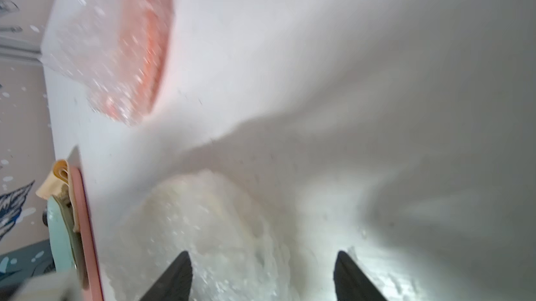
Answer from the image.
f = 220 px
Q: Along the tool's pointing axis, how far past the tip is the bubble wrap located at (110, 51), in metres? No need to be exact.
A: Still 0.14 m.
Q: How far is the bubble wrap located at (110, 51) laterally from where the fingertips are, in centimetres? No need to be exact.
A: Approximately 13 cm left.
